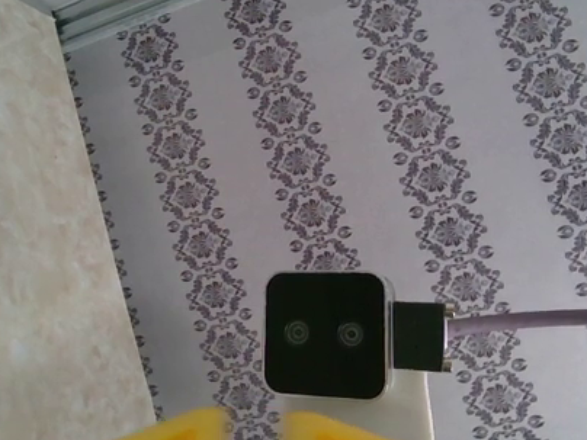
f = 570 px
Prompt: Give the depth of the spot at pixel <497, 77> relative to the camera. Answer in cm.
Response: about 61.0 cm

Prompt: Taking depth into account, what's the distance between the spot at pixel <311, 141> and the spot at pixel <401, 349> (cm)?
Response: about 47.0 cm

Prompt: The spot at pixel <311, 141> or the spot at pixel <401, 349>, farther from camera?
Response: the spot at pixel <311, 141>

Prompt: How far from the camera would you say the spot at pixel <395, 163> is (cm)?
Response: about 62.5 cm

Prompt: Estimate, in the real 3D scene, the distance from the spot at pixel <395, 163> to the spot at pixel <270, 353>. Answer in cm.
Response: about 46.0 cm

Prompt: Depth order question: does the spot at pixel <25, 160> come after the spot at pixel <513, 80> going away from the camera? (Y/N)
Response: N

